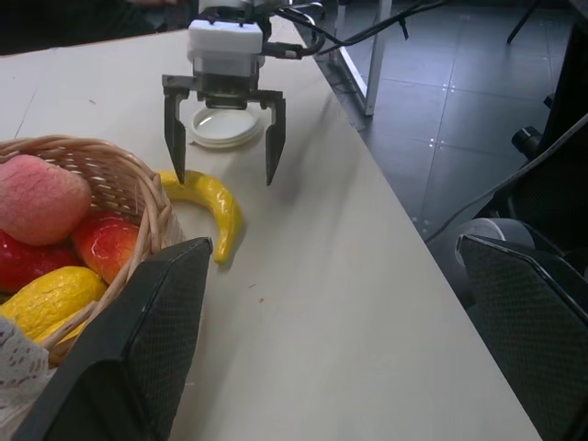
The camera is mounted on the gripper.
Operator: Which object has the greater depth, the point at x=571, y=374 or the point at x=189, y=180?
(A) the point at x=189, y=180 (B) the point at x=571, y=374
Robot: (A) the point at x=189, y=180
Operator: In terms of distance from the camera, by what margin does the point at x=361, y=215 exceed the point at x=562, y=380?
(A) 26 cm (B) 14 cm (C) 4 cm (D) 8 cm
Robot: (A) 26 cm
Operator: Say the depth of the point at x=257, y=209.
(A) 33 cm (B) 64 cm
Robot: (A) 33 cm
